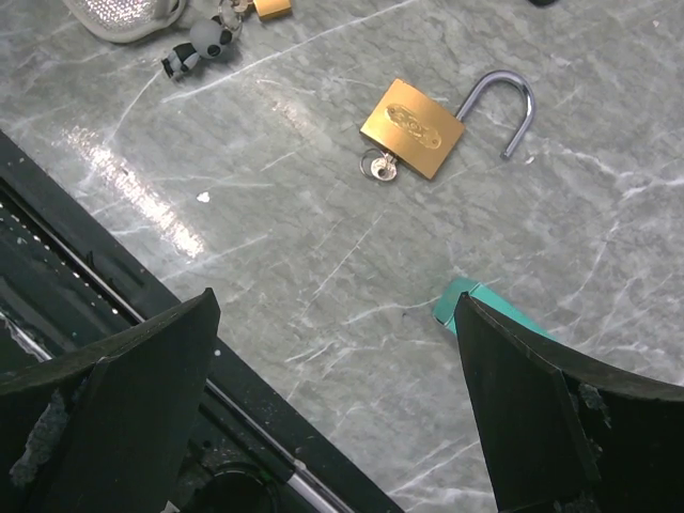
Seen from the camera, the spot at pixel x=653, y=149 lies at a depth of 34.5 centimetres.
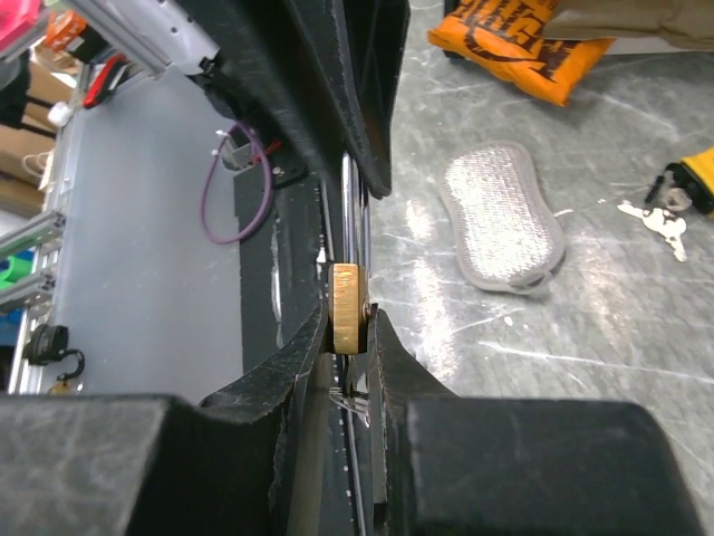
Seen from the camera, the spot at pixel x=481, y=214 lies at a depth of 41.3 centimetres.
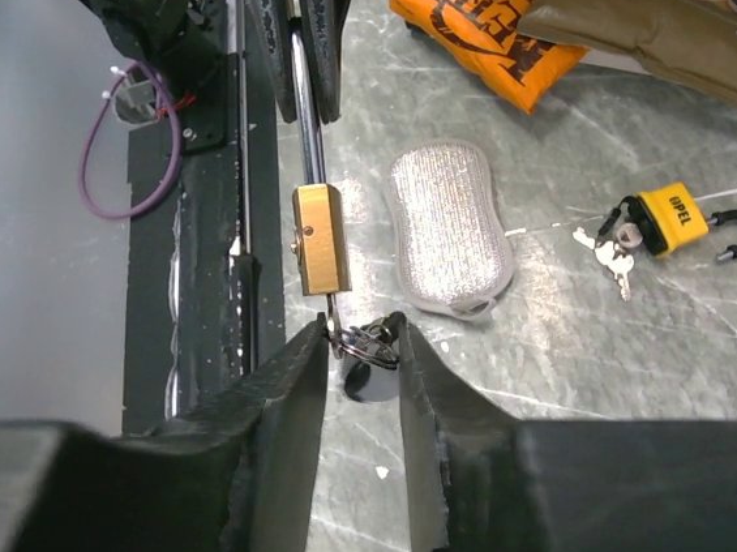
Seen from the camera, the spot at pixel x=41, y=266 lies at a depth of 53.3 centimetres.
